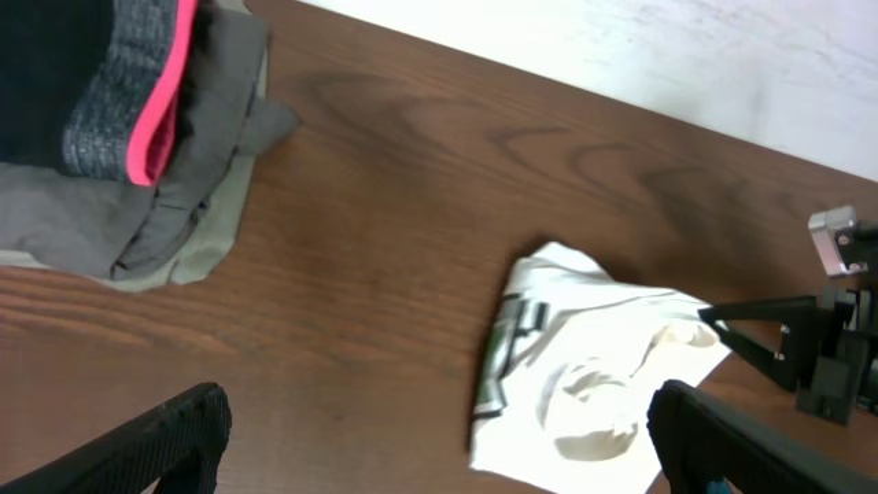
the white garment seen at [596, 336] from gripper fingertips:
30.2 cm
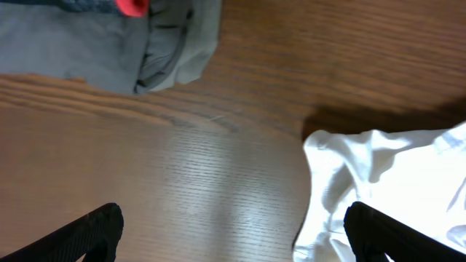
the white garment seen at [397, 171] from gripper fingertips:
19.9 cm
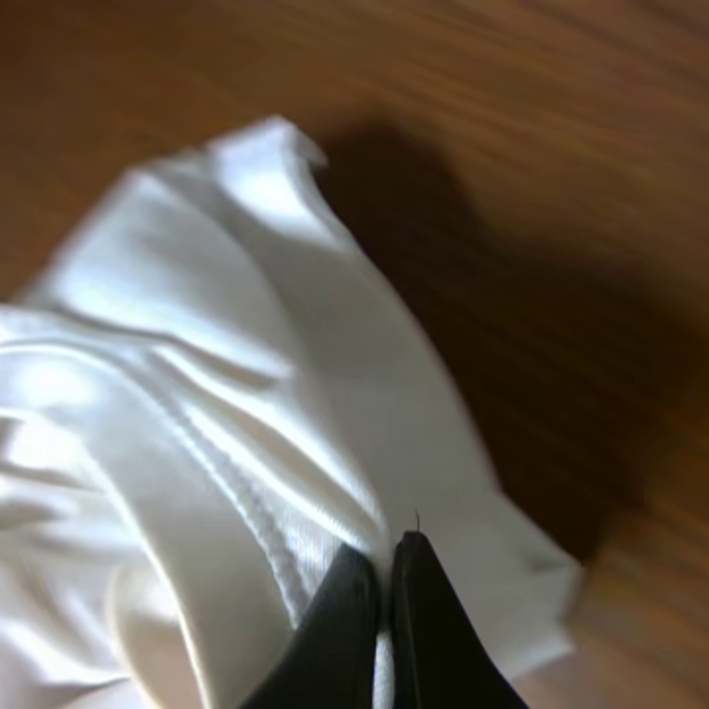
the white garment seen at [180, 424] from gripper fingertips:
5.8 cm
